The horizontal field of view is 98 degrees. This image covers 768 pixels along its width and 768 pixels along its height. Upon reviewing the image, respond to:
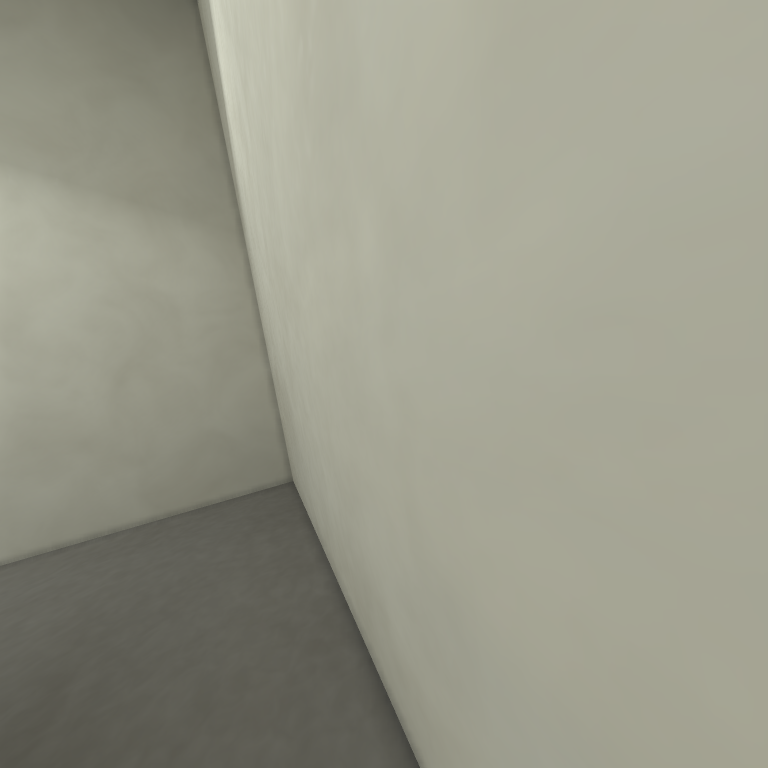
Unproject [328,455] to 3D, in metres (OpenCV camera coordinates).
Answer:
(-0.113, 0.146, 0.676)

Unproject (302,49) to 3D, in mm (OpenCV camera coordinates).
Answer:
(-87, -357, 354)

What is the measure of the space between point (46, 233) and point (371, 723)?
7.167 feet

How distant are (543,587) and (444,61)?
26.8 cm

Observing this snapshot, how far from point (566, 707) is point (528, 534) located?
0.090m

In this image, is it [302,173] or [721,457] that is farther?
[302,173]

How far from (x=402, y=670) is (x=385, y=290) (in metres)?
0.506

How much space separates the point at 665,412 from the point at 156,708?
3.151 ft

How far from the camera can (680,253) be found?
93 millimetres

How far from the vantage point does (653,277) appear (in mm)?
100

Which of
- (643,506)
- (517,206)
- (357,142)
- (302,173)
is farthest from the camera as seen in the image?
(302,173)

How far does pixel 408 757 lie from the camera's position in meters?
0.482

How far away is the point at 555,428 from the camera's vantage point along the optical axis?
143mm

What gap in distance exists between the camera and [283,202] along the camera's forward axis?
0.611 metres

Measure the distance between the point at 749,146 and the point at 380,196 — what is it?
21.5cm

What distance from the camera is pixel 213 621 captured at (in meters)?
0.845

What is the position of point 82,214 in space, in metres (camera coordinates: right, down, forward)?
(-1.417, -0.797, 1.558)

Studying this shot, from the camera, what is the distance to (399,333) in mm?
267

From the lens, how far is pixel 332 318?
44.7 cm

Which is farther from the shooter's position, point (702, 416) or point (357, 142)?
point (357, 142)

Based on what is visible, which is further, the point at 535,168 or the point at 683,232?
the point at 535,168

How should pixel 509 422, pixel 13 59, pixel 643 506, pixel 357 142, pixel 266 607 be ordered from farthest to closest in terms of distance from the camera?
1. pixel 13 59
2. pixel 266 607
3. pixel 357 142
4. pixel 509 422
5. pixel 643 506

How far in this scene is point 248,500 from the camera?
170.8 centimetres
